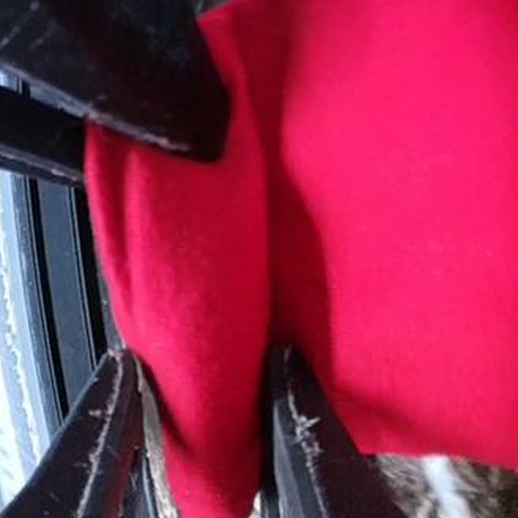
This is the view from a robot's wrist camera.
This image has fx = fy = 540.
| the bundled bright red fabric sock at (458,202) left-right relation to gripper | Right. |
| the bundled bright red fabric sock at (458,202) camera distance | 63 millimeters. |
